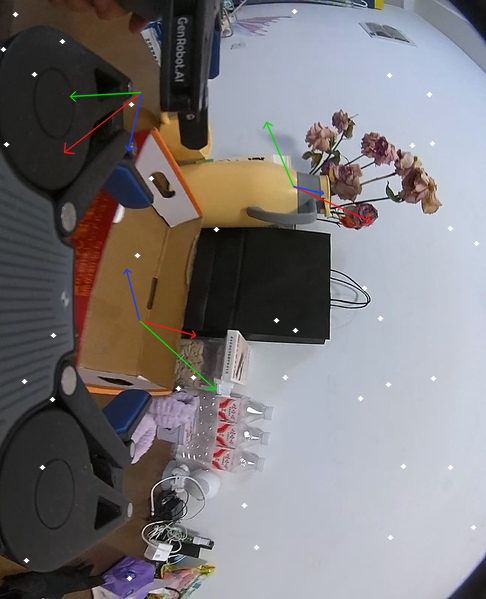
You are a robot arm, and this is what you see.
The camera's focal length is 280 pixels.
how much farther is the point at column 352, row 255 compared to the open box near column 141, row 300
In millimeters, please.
Around 195 mm, I think.

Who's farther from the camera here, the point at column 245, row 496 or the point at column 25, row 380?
The point at column 245, row 496 is the more distant one.

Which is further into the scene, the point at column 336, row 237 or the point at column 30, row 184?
Farther: the point at column 336, row 237

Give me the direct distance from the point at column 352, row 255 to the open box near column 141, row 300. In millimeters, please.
Looks like 531 mm.

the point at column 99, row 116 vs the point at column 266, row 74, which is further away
It's the point at column 266, row 74.

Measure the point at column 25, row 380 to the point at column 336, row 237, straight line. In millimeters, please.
About 752 mm, straight-line.

